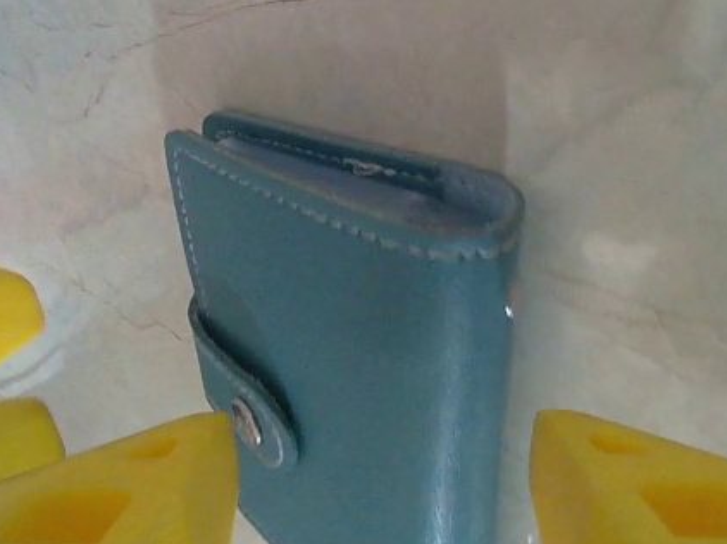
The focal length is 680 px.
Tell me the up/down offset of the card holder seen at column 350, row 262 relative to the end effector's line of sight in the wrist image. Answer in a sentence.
You need 1.9 cm up.
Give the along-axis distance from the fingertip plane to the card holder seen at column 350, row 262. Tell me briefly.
1.7 cm ahead.
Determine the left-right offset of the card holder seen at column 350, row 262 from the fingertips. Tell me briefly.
Should be 0.5 cm left.
